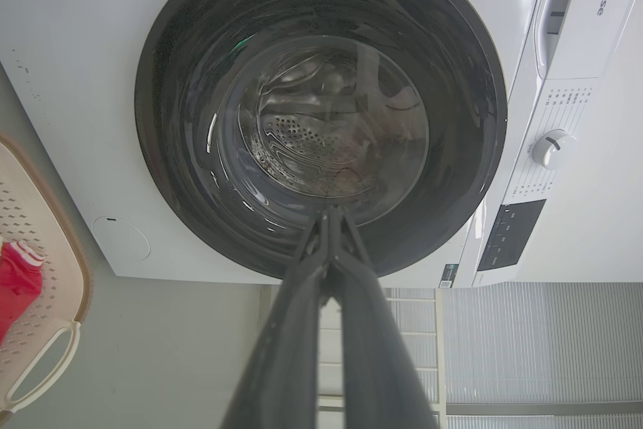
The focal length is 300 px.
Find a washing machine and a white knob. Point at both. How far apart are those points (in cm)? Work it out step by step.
Washing machine: at (240, 104), depth ≈ 47.1 cm
White knob: at (553, 148), depth ≈ 44.2 cm
Difference in the image plane ≈ 47.5 cm
Depth difference = 47.1 - 44.2 = 2.9 cm
Total distance = sqrt(difference in the image plane^2 + depth difference^2) = sqrt(47.5^2 + 2.9^2) = 47.6 cm
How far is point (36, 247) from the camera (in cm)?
40.4
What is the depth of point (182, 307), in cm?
97.1
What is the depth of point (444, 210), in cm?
47.2
